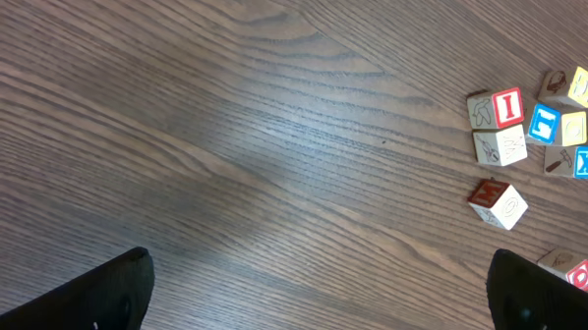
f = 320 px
What's the forward offset of the red-lettered block at pixel (562, 261) from the fingertips along the tool axis? Roughly is fine.
7 inches

gripper to the red-lettered block at pixel (562, 261): go left or go right?
right

